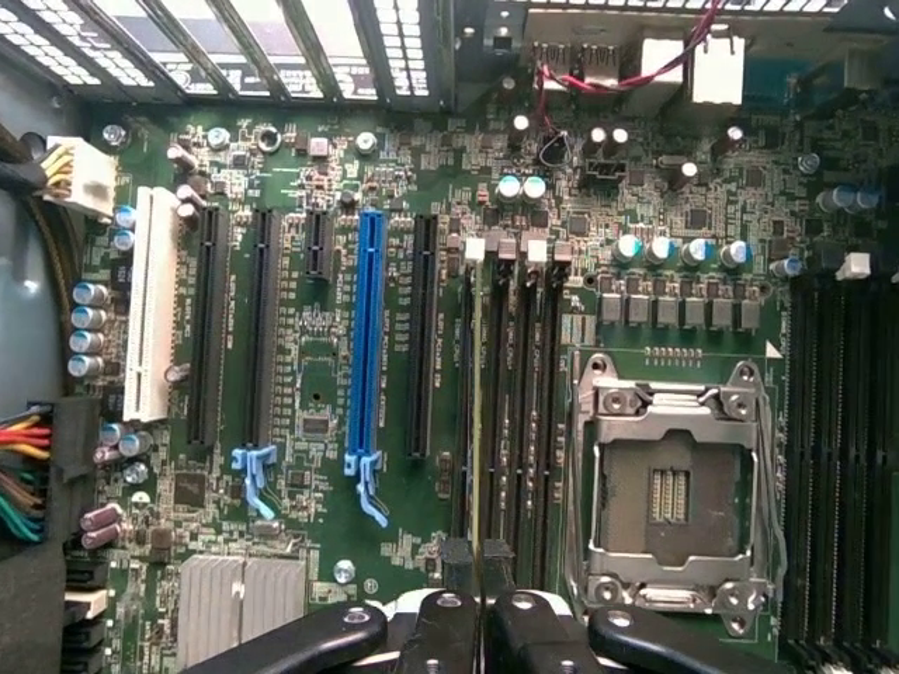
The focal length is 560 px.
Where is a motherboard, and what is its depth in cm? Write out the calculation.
Pixel: (375, 337)
Edge pixels: (86, 391), (863, 378)
Size in the image = sqrt((863 - 86)^2 + (391 - 378)^2) = 777 px
Real size ≈ 29.9 cm
Depth = focal length * real size / size in the image = 560 * 29.9 / 777 = 21.5 cm
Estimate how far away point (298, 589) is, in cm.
20.6
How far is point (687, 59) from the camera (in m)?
0.187
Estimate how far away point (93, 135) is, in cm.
21.8
